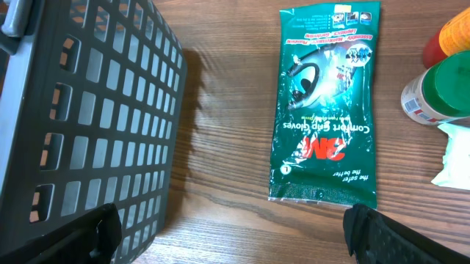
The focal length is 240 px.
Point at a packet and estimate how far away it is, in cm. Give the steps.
Pixel: (324, 141)
Edge pixels: (277, 103), (371, 105)
Size in pixels = sqrt((371 - 277)^2 + (105 - 103)^2) = 94 px
Actual size ≈ 12.6 cm
Distance = focal length * actual size / size in pixels = 240 * 12.6 / 94 = 32.2 cm
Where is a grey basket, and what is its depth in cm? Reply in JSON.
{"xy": [95, 77], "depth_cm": 19.7}
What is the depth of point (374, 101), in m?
0.336
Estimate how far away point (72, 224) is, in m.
0.073
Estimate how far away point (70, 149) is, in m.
0.179
